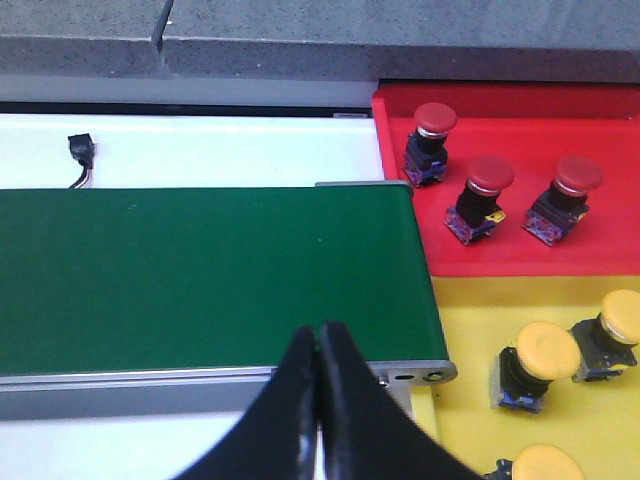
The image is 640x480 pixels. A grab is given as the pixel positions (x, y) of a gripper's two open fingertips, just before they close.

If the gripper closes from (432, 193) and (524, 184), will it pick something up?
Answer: Yes

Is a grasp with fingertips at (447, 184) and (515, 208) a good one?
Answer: Yes

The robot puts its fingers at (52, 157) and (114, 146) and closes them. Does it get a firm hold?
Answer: Yes

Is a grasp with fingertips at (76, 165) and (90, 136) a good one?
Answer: No

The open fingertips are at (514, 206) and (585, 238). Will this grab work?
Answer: No

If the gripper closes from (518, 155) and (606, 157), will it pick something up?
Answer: No

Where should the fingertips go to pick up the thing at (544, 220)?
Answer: [[532, 181], [599, 212]]

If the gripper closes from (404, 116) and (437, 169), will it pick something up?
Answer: Yes

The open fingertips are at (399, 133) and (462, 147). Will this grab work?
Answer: Yes

